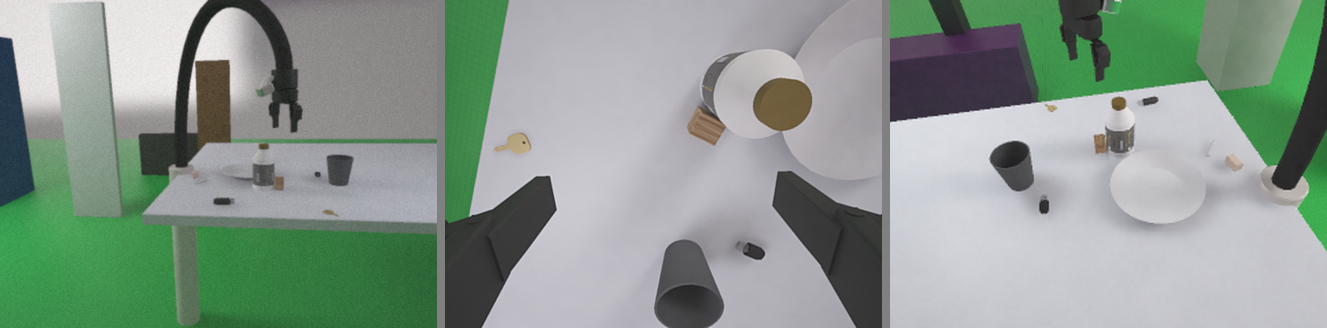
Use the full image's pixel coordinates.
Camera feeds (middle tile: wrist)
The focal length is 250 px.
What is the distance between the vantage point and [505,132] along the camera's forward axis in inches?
11.39

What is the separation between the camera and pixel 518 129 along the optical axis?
0.945ft

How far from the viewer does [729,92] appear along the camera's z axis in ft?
0.567

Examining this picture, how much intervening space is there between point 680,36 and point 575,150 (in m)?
0.174

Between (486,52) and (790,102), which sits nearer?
(790,102)

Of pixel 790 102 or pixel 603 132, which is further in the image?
pixel 603 132

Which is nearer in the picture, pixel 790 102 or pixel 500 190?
pixel 790 102

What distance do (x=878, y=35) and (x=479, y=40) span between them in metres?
1.021

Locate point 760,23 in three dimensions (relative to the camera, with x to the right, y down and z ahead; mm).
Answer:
(96, -139, 247)

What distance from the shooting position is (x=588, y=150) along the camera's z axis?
0.298 metres

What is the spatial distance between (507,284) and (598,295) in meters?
0.141

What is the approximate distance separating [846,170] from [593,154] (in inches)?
11.76

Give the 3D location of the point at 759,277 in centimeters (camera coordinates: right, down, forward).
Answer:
(14.5, 17.1, 37.4)

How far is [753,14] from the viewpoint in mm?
244

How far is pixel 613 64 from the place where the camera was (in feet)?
0.857

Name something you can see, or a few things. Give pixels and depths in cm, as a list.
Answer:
- plug (750, 250): 33.7 cm
- cup (686, 298): 32.8 cm
- bottle (756, 92): 15.4 cm
- key (516, 144): 29.2 cm
- block (706, 125): 25.1 cm
- plate (843, 95): 26.9 cm

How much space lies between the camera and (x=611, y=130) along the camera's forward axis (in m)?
0.289

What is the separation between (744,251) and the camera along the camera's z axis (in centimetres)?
34.0
